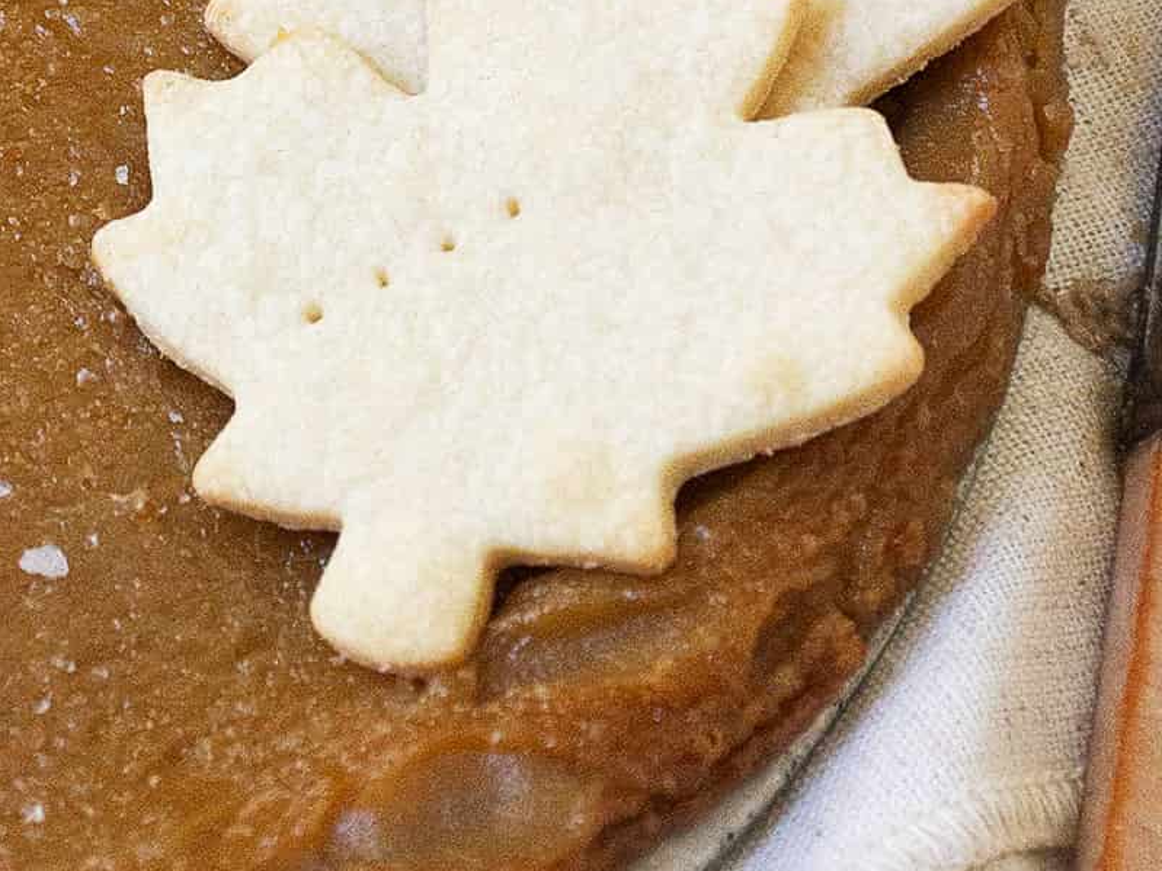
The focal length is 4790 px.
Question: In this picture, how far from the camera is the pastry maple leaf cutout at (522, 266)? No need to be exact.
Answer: 40 cm

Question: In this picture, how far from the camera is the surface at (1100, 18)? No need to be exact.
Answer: 45 cm

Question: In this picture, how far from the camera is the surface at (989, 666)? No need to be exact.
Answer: 41 cm

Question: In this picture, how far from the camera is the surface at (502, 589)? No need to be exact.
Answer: 41 cm

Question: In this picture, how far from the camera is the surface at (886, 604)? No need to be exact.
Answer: 41 cm

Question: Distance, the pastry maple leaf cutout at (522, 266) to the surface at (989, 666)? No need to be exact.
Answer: 5 cm

